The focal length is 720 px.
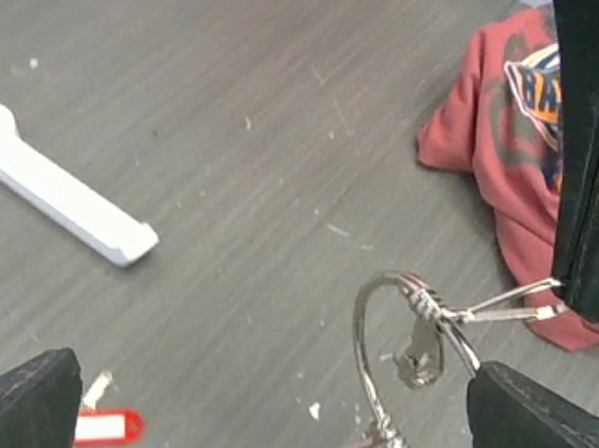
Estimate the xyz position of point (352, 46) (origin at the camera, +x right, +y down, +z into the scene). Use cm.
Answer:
(5.0, -16.9, 70.7)

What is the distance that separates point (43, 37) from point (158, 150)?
191mm

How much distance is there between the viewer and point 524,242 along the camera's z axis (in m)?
0.527

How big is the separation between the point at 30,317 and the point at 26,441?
0.403m

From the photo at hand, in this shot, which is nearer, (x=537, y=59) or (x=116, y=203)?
(x=116, y=203)

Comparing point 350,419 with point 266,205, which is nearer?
point 350,419

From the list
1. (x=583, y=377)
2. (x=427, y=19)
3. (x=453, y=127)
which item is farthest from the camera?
(x=427, y=19)

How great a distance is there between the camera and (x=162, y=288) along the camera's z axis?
0.514 meters

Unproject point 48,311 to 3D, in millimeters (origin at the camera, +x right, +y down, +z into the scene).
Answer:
(-176, 62, 495)

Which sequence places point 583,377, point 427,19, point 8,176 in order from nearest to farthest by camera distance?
point 583,377 → point 8,176 → point 427,19

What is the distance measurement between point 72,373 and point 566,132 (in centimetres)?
12.9

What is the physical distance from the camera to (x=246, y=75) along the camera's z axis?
670mm

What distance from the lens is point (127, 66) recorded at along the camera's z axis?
0.669 meters

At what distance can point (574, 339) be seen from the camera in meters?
0.496

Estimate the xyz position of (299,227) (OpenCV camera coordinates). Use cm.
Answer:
(0.0, 0.4, 55.8)

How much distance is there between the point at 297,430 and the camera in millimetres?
450

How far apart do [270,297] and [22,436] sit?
1.324ft

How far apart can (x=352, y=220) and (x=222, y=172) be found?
4.48 inches

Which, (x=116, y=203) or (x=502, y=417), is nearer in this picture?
(x=502, y=417)

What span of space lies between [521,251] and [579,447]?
450 millimetres

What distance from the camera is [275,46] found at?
700 millimetres

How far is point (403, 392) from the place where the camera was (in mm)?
473

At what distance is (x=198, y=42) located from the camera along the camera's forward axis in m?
0.697
